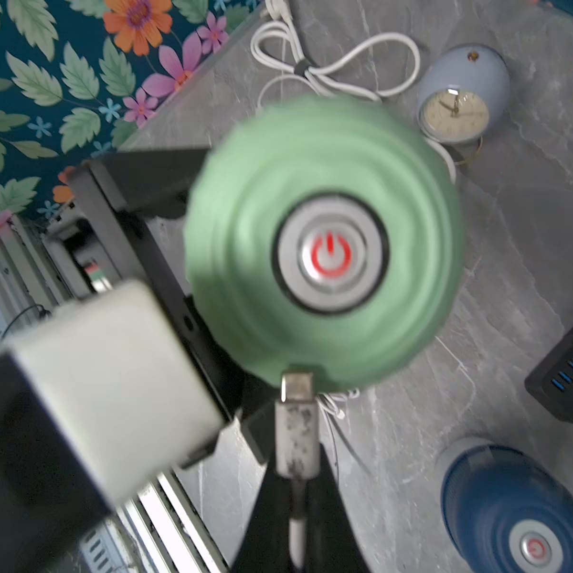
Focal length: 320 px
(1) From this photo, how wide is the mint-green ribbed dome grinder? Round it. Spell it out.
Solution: Seven centimetres.
